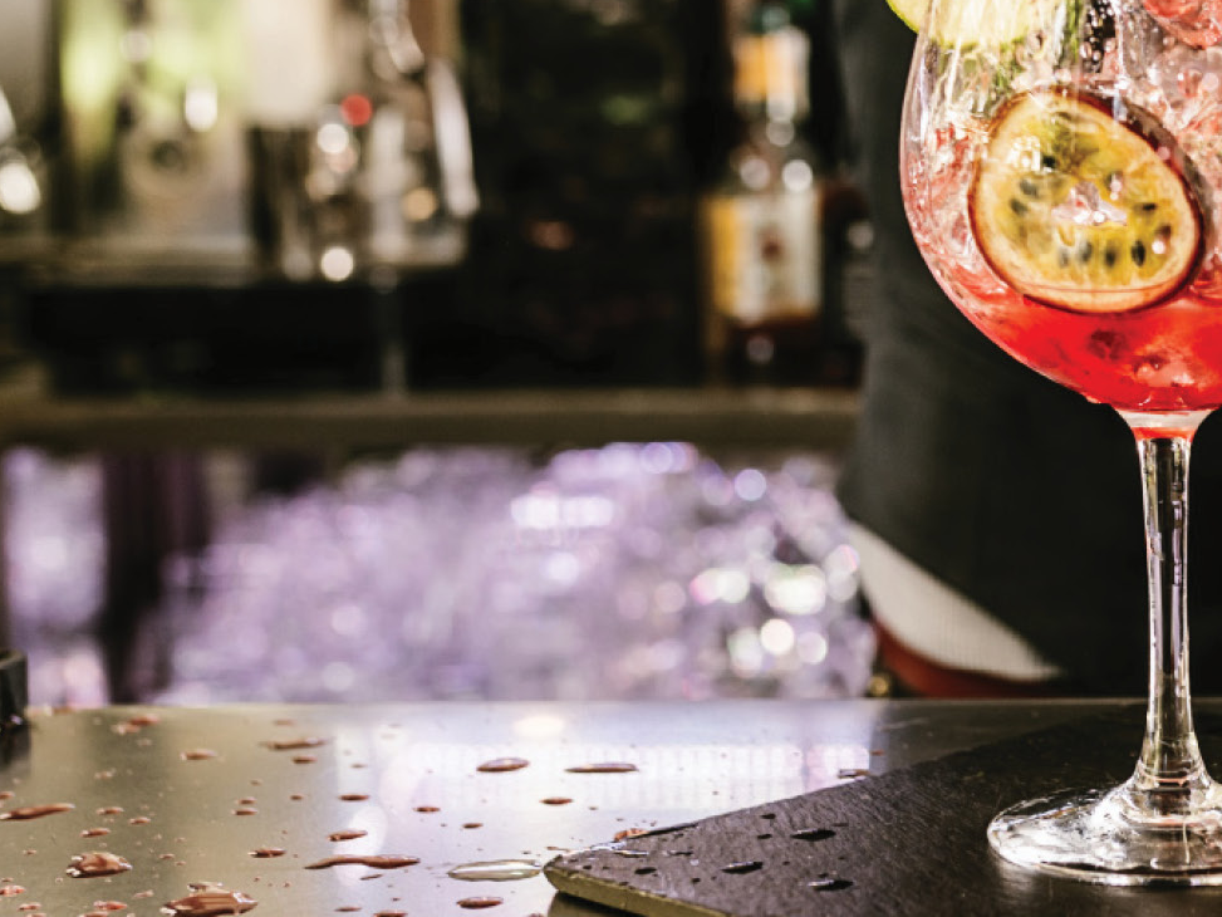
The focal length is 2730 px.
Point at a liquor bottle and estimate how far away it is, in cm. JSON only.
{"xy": [765, 194], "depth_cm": 162.7}
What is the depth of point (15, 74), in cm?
202.7
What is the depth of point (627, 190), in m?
1.636
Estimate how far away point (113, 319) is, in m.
1.598
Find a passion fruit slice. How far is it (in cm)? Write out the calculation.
Location: (1083, 207)
Opposite edges: (991, 131), (1186, 283)
Size in pixels = √((1186 - 991)² + (283 - 131)²) = 247 px
Physical size ≈ 6.1 cm
Depth = focal length × physical size / size in pixels = 2730 × 6.1 / 247 = 67.4 cm
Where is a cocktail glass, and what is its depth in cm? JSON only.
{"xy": [1162, 275], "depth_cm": 67.7}
